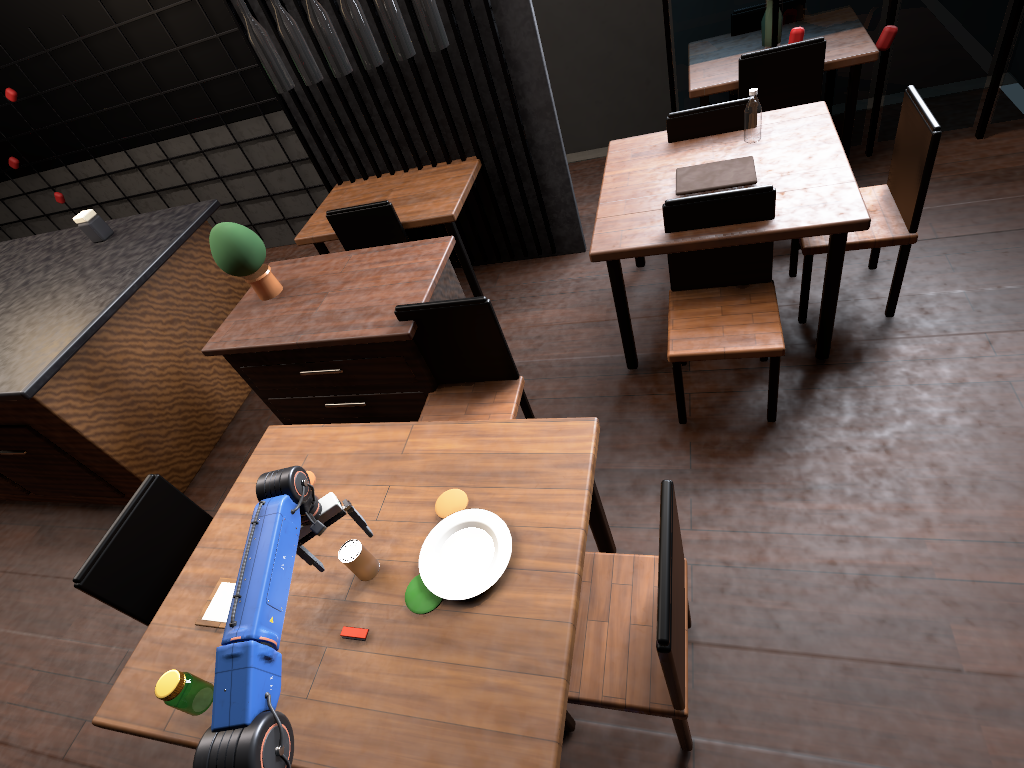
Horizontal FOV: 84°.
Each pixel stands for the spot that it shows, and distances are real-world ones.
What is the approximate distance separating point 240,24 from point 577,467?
298.3 cm

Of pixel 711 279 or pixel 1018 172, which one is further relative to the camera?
pixel 1018 172

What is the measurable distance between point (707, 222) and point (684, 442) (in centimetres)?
91.6

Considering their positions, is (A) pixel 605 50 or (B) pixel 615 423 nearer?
(B) pixel 615 423

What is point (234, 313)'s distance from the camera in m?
2.651

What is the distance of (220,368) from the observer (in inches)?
133.67

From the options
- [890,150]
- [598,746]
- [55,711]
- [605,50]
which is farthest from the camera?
[605,50]

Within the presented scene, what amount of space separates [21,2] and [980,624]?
241.36 inches

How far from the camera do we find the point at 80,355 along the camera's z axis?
2.646m

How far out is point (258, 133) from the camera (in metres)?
4.220

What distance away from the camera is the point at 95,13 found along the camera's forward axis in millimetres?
3775

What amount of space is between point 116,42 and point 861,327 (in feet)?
16.315

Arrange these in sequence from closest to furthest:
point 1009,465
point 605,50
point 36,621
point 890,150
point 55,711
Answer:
point 1009,465
point 55,711
point 36,621
point 890,150
point 605,50

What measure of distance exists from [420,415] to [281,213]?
125.01 inches

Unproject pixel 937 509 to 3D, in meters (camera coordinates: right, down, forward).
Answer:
(1.483, 0.437, 1.975)

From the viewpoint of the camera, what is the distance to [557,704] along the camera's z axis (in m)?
1.202

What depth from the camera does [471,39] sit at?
9.290 ft

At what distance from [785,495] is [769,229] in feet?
3.285

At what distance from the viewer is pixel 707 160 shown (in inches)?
99.84

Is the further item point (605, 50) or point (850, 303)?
point (605, 50)

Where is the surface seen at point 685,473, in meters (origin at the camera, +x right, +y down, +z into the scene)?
(0.719, 0.371, 2.348)

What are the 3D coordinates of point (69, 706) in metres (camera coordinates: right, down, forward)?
(-1.883, 1.372, 2.412)

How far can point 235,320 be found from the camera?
260.2 cm
